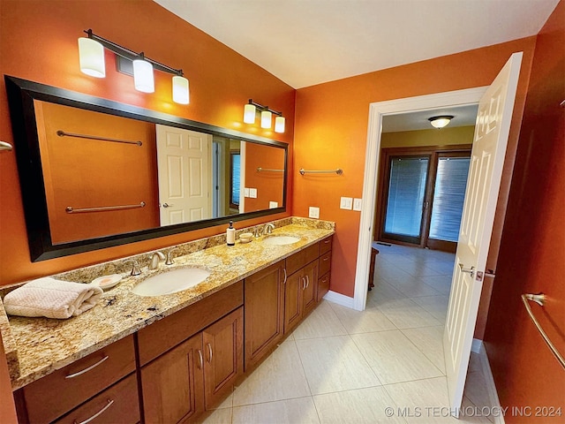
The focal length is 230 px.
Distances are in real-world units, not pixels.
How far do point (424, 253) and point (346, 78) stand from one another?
3.80m

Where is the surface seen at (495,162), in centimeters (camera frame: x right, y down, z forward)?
(110, -26, 118)

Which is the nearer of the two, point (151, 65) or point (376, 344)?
point (151, 65)

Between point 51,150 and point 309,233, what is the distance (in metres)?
1.98

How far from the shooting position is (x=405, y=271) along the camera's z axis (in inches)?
142

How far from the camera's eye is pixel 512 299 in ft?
4.87

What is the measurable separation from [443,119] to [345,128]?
72.4 inches

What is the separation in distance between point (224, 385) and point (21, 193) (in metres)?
1.44

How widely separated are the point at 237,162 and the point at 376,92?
1.50 metres

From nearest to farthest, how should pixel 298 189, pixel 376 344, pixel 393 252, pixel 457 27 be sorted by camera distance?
pixel 457 27
pixel 376 344
pixel 298 189
pixel 393 252

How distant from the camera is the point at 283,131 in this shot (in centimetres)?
249

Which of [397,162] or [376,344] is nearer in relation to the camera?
[376,344]

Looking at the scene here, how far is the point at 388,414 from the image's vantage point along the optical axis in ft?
4.66

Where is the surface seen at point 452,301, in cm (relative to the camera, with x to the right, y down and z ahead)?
(138, 73, 187)

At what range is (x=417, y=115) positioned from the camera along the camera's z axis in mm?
3432

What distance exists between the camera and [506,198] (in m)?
1.76

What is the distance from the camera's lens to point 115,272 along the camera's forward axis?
50.9 inches

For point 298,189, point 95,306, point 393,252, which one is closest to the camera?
point 95,306

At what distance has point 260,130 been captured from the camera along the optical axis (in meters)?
2.28

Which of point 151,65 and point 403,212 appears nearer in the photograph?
point 151,65

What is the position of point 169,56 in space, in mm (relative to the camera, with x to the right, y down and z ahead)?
(-734, -1010, 1493)

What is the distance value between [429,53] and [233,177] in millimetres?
1916

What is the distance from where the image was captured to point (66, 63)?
1.09m
